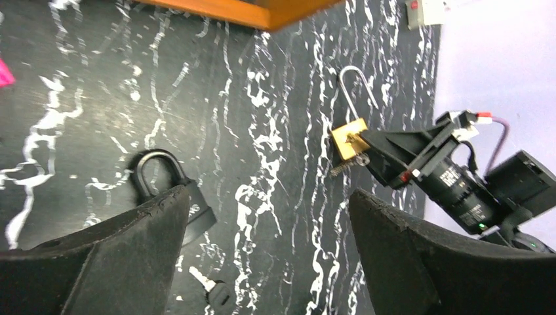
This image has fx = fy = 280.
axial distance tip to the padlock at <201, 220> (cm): 4
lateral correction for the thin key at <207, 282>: left
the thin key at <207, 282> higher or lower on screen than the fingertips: lower
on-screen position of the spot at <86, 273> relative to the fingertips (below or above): below
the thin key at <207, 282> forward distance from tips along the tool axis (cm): 1
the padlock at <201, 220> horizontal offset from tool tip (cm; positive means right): -6
